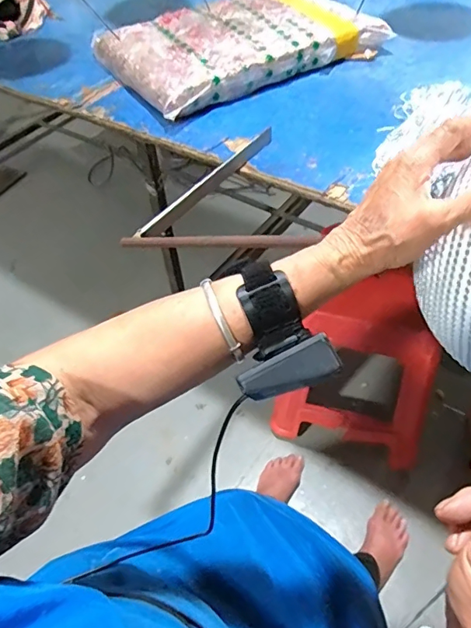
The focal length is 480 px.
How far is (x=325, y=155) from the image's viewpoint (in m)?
0.831

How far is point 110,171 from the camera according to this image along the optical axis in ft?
7.206

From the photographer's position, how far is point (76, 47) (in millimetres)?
1213

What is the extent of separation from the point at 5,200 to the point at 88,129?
0.689 meters

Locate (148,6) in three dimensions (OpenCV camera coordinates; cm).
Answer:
(-27.6, -97.1, 155.5)

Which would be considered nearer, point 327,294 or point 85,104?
point 327,294

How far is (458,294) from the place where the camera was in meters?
0.316

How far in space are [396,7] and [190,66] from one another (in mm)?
678

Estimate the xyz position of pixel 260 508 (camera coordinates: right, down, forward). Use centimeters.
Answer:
(3.7, 28.7, 69.7)

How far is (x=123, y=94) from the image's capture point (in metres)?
1.018

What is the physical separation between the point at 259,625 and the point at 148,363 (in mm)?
403

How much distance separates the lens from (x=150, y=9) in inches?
61.35

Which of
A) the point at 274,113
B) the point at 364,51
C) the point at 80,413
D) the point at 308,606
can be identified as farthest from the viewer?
the point at 364,51

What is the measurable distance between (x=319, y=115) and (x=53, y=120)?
198.1 centimetres

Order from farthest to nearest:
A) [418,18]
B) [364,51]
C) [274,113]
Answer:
1. [418,18]
2. [364,51]
3. [274,113]

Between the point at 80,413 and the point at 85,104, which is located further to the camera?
the point at 85,104

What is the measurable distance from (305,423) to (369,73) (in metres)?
0.829

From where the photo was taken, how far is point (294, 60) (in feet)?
3.207

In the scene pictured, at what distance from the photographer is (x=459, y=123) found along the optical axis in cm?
31.2

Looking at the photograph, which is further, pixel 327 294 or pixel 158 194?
pixel 158 194

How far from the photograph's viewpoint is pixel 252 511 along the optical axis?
2.232 ft

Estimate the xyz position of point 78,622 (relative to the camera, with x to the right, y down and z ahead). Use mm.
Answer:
(-86, 168, 257)

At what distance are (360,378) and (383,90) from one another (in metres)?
0.742
